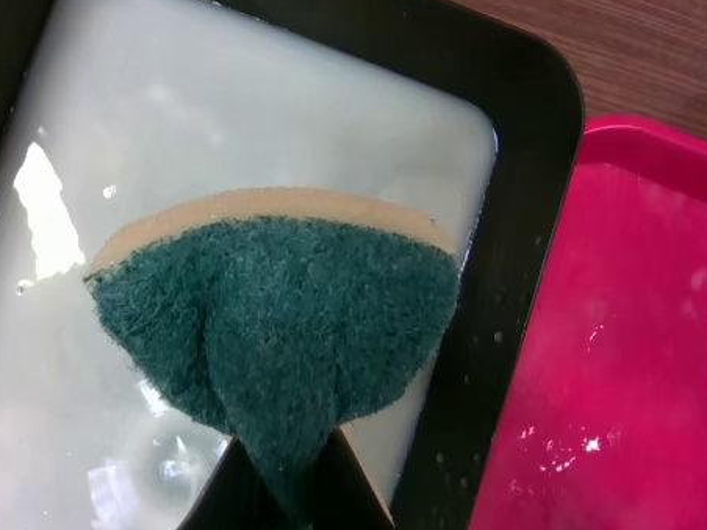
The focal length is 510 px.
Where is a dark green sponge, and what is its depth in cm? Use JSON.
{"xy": [276, 315], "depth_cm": 7.6}
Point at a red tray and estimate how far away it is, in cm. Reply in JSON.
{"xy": [623, 471], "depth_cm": 20.0}
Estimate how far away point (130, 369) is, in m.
0.179
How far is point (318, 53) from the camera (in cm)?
18.9
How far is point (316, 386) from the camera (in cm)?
7.7
